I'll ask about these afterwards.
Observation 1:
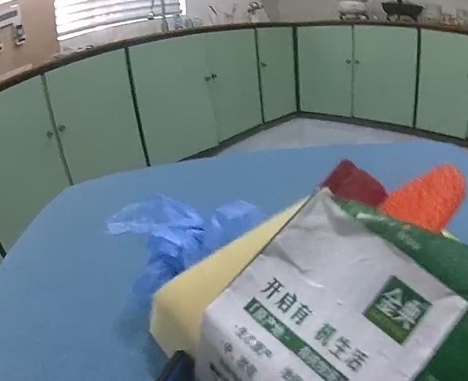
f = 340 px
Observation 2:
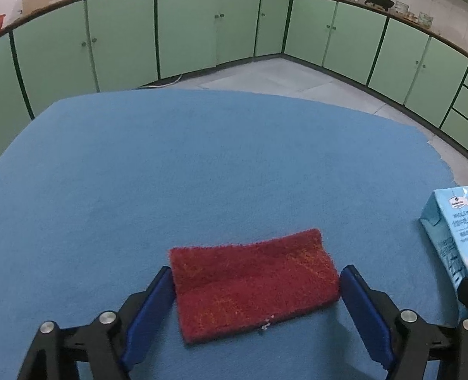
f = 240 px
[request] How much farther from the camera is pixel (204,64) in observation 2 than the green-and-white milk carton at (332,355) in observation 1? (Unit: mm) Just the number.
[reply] 1521
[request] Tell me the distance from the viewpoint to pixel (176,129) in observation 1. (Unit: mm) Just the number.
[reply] 1804
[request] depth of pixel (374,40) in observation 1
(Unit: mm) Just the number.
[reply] 1924
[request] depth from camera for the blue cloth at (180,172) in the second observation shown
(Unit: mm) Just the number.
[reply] 175
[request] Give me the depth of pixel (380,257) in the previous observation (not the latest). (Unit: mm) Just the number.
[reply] 82
